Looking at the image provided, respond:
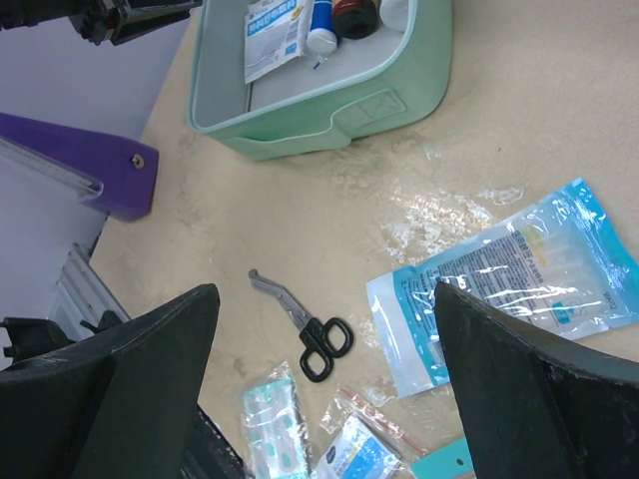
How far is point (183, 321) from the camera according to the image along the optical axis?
0.375 feet

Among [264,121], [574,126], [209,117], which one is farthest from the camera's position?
[209,117]

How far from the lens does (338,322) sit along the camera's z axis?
34.7 cm

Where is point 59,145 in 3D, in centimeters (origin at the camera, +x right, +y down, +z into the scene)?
(-33.6, -12.6, 48.7)

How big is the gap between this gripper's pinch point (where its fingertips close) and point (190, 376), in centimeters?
5.5

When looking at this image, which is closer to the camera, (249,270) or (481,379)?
(481,379)

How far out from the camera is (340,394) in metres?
0.336

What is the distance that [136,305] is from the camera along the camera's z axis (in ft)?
1.789

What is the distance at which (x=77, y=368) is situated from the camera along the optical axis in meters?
0.069

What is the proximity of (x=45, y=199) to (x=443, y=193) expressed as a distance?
0.632 meters

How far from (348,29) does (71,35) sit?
0.448 metres

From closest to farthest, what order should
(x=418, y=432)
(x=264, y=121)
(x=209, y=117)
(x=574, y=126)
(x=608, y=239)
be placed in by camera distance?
1. (x=608, y=239)
2. (x=574, y=126)
3. (x=418, y=432)
4. (x=264, y=121)
5. (x=209, y=117)

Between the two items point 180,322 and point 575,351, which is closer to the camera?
point 575,351

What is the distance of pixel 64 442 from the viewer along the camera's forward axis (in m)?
0.064

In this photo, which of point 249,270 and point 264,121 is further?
point 249,270

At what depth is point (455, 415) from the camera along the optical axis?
28.0cm

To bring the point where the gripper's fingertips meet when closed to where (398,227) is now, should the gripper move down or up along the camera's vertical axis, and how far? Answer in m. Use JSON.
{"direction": "up", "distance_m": 0.034}

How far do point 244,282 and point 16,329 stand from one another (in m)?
0.243

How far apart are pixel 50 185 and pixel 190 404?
1.738 ft

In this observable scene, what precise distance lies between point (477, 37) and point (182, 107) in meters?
0.423

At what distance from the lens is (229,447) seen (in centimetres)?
39.7

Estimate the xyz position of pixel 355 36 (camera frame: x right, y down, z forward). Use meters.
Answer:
(0.028, -0.205, 0.382)

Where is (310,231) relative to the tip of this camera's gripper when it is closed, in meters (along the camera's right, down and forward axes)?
(-0.016, -0.032, 0.241)

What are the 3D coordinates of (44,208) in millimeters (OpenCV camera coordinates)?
(-460, -61, 631)

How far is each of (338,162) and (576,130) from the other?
0.199 m

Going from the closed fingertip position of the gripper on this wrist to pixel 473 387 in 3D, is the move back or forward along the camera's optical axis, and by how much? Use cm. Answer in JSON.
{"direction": "back", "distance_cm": 4.1}

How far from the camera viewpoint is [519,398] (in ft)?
0.270
